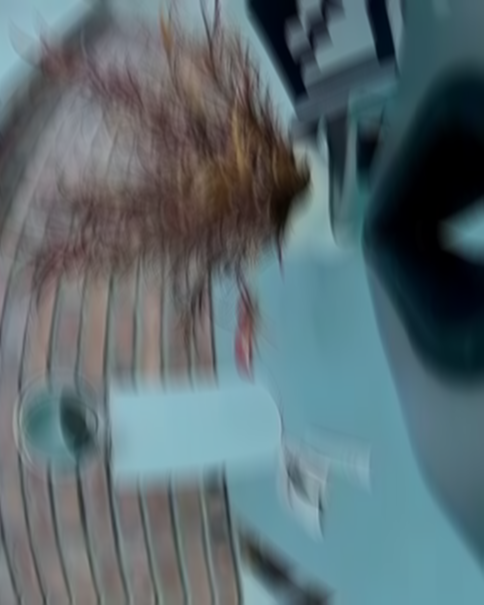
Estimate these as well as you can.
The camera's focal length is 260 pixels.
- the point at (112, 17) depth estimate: 77 cm
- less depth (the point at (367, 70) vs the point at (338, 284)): the point at (367, 70)
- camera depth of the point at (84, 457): 34 cm
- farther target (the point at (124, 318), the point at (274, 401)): the point at (124, 318)
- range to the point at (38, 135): 54 cm
